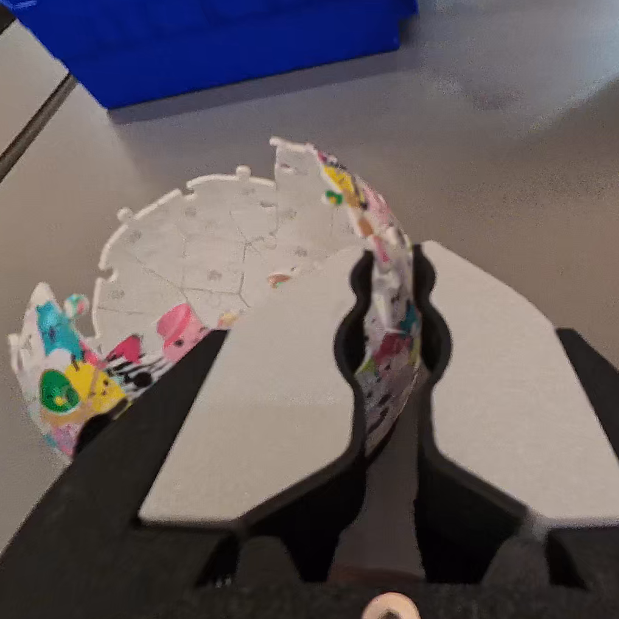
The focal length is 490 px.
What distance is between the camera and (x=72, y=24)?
390 millimetres

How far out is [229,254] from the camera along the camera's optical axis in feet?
0.633

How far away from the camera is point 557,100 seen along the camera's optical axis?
29.2 cm

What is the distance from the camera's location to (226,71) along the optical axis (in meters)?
0.414

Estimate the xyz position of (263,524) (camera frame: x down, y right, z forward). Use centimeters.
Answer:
(2.7, -0.5, 6.7)

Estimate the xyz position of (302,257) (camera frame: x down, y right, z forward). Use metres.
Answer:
(-0.020, -0.001, 0.183)

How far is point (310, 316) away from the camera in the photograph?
0.099 meters

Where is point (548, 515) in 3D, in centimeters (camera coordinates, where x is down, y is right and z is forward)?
(2.6, 3.1, 5.9)

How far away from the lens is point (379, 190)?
0.299 m

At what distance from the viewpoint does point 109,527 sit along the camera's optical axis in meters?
0.069

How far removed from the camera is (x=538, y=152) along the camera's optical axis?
0.273 meters

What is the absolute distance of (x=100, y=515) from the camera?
70 millimetres

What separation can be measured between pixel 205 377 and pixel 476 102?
304 millimetres
